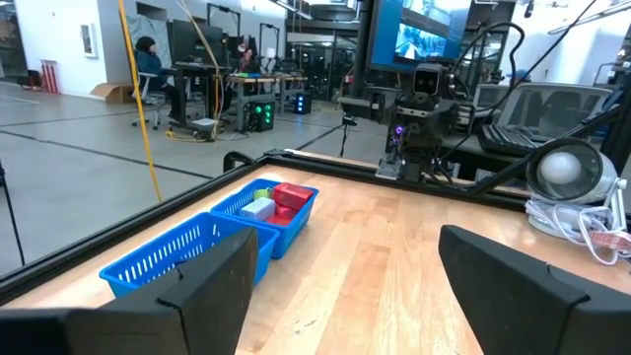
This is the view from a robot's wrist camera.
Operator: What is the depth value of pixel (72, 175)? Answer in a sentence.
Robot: Judging by eye, pixel (72, 175) is 105.9 inches from the camera.
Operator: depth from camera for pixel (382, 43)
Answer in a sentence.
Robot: The camera sees pixel (382, 43) at a depth of 41.2 inches.
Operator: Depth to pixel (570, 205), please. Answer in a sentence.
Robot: Looking through the camera, pixel (570, 205) is about 22.3 inches away.
